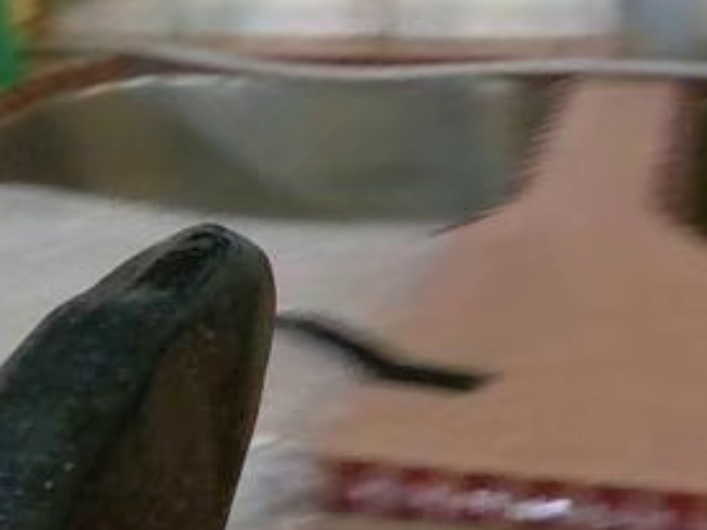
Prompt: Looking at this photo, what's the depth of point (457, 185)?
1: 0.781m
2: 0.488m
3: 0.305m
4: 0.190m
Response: 1: 0.781m

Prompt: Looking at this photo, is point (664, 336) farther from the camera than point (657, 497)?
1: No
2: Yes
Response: 2: Yes

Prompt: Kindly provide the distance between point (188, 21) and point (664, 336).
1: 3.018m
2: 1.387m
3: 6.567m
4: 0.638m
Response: 4: 0.638m

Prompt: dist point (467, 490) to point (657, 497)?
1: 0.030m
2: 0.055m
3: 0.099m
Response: 2: 0.055m

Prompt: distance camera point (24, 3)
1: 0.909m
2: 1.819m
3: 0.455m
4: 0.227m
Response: 1: 0.909m

